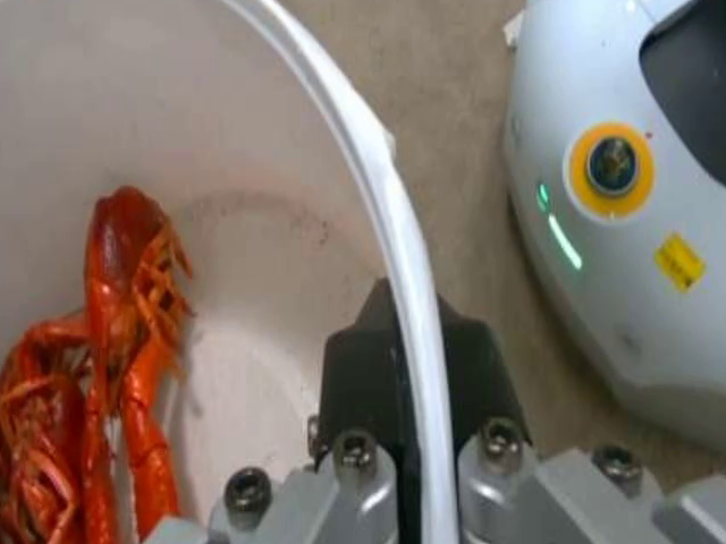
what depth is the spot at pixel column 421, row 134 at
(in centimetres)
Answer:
The spot at pixel column 421, row 134 sits about 94.0 cm away.
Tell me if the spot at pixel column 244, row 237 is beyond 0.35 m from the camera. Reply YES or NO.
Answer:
NO
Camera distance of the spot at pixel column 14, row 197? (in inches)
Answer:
Its depth is about 8.5 in.
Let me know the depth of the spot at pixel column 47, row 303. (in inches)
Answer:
The camera is 9.3 in from the spot at pixel column 47, row 303.
